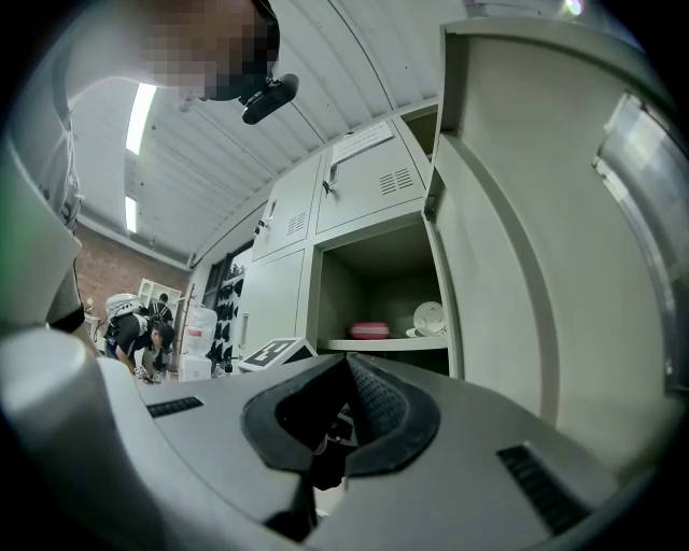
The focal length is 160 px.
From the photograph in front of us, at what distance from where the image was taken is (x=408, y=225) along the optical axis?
0.295 metres

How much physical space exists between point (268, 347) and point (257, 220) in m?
2.394

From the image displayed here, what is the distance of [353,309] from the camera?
0.542 metres

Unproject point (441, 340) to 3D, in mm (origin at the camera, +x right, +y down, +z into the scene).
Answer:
(151, 105, 223)

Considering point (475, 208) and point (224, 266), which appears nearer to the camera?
point (475, 208)

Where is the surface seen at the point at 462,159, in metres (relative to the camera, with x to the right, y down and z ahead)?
(0.104, -0.102, 0.109)

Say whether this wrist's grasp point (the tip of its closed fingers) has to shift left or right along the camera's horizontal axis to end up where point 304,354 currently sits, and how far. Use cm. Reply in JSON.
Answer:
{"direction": "left", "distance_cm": 3.7}

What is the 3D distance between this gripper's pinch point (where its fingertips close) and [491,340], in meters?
0.138

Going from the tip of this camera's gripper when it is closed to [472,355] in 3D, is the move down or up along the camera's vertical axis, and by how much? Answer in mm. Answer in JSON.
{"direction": "down", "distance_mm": 42}

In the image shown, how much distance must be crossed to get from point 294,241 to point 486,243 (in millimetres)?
412

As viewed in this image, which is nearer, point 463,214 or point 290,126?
point 463,214

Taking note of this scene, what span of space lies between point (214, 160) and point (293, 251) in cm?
215.0

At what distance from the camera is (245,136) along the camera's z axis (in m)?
1.217

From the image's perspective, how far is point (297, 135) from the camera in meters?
1.297

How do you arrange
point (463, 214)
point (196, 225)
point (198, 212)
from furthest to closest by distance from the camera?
1. point (196, 225)
2. point (198, 212)
3. point (463, 214)

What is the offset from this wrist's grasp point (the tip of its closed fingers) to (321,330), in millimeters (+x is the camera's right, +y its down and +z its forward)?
(-50, 81, 261)

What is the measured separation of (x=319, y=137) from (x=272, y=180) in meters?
0.807

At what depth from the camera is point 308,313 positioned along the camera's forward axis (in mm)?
319

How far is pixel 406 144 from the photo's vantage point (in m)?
0.345

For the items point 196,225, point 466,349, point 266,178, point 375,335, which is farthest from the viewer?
point 196,225

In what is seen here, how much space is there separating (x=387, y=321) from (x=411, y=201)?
0.469 meters

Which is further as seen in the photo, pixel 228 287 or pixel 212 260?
pixel 212 260

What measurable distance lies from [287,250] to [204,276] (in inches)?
164.82

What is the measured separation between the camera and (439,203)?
0.216m

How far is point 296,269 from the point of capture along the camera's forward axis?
0.379m

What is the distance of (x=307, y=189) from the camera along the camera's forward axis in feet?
1.635

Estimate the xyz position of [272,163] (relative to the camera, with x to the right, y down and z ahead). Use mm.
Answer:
(-834, -1272, 1566)
